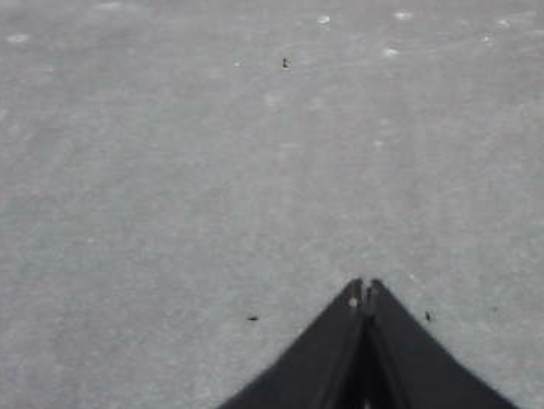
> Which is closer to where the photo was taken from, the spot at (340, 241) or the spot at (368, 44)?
Should be the spot at (340, 241).
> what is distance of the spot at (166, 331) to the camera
Maybe 29.1 cm.
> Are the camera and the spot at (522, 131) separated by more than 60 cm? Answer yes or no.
No
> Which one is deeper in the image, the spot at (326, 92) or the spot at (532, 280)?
Probably the spot at (326, 92).
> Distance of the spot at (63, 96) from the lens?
That's 47.2 cm.
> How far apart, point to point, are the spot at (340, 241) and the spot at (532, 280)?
Approximately 9.0 cm.
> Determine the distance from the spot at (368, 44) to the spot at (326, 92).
My estimate is 8.1 cm.
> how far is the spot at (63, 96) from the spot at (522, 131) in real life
About 29.7 cm, straight-line.
